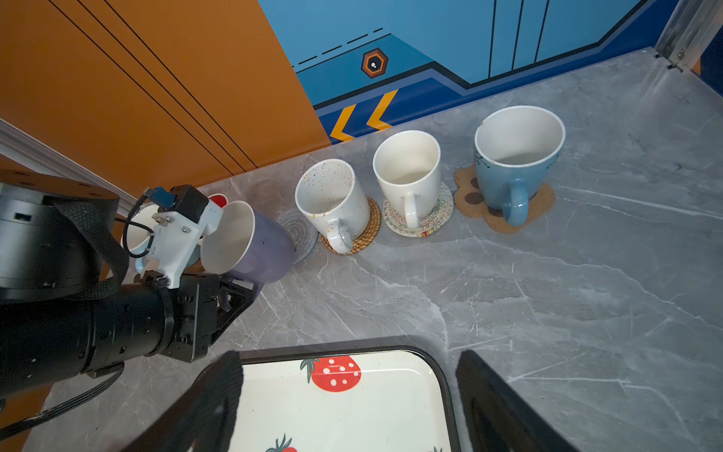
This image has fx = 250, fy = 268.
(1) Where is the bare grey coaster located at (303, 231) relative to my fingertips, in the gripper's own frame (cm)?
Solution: Left by 8.2 centimetres; down by 13.1 centimetres; forward by 33.0 centimetres
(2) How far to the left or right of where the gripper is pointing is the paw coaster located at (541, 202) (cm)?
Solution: Right by 25.0 centimetres
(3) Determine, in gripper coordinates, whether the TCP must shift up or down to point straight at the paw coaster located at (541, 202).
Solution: Down
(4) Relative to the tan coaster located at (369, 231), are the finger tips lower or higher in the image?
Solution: Lower
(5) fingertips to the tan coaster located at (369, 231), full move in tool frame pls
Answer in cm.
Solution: Right by 3.0 centimetres; down by 10.8 centimetres; forward by 28.7 centimetres
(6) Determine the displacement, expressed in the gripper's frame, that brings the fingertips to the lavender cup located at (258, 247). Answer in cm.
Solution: Left by 10.6 centimetres; down by 7.2 centimetres; forward by 18.8 centimetres
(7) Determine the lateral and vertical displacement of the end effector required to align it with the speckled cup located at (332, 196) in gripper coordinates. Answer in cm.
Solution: Left by 2.9 centimetres; down by 7.2 centimetres
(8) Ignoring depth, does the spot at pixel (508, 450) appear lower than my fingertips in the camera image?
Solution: Yes
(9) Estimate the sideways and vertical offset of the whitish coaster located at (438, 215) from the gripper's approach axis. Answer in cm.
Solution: Right by 12.8 centimetres; down by 7.5 centimetres
